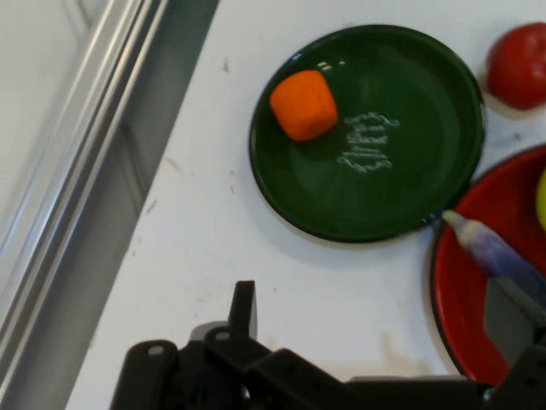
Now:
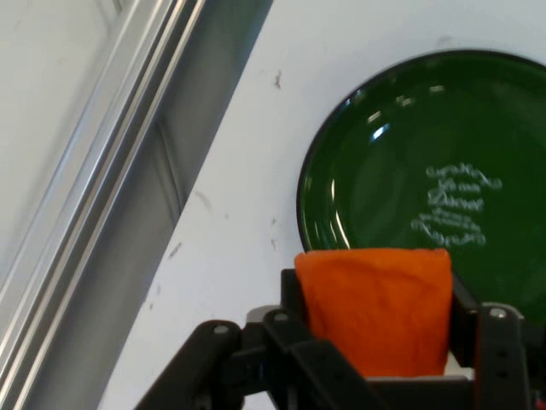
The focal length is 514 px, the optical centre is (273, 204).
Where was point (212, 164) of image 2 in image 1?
[177, 136]
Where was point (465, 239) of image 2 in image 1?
[377, 165]
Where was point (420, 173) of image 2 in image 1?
[339, 122]
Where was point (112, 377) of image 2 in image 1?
[103, 317]
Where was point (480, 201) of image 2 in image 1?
[385, 136]
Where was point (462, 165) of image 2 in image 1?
[370, 112]
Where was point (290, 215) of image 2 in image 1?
[244, 167]
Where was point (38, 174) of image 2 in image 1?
[22, 166]
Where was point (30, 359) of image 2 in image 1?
[23, 324]
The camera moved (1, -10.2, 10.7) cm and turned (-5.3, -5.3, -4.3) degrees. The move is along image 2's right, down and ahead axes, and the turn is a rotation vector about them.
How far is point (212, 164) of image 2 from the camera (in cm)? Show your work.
Match in image 1: (177, 136)
Lens distortion: small
Without the rotation = (177, 136) rotated by (5.3, 5.3, 4.3) degrees = (231, 83)
Shift in y = 83 − 164 = -81 px
Pixels from centre = 83 − 204 = -121 px
Depth = (focal length × move down − pixels from centre × move ahead) ÷ shift = (514 × (-10.2) − (-121) × 10.7) ÷ (-81) = (-5242.8 − (-1294.7)) ÷ (-81) = -3948.1 ÷ (-81) = 48.7 cm
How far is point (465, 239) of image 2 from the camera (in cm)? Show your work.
Match in image 1: (377, 165)
Lens distortion: small
Without the rotation = (377, 165) rotated by (5.3, 5.3, 4.3) degrees = (434, 125)
Shift in y = 125 − 239 = -114 px
Pixels from centre = 125 − 204 = -79 px
Depth = (focal length × move down − pixels from centre × move ahead) ÷ shift = (514 × (-10.2) − (-79) × 10.7) ÷ (-114) = (-5242.8 − (-845.3)) ÷ (-114) = -4397.5 ÷ (-114) = 38.6 cm
